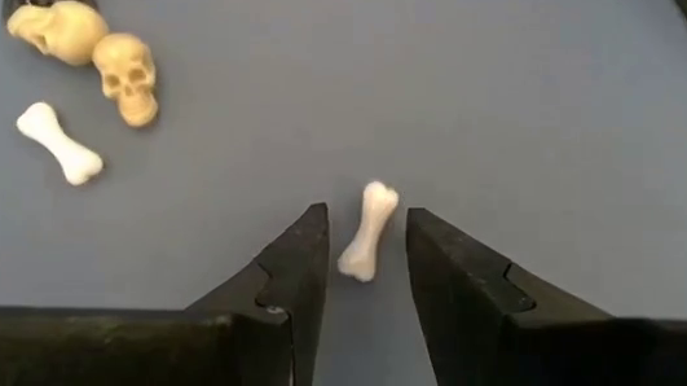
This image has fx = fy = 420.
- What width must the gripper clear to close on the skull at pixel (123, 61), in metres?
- 0.014 m
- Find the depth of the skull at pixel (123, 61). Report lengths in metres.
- 0.107 m
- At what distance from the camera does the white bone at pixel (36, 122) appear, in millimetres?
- 107 mm
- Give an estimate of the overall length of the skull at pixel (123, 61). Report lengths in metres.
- 0.025 m
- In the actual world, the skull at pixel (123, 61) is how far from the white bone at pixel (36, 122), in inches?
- 1.1 in
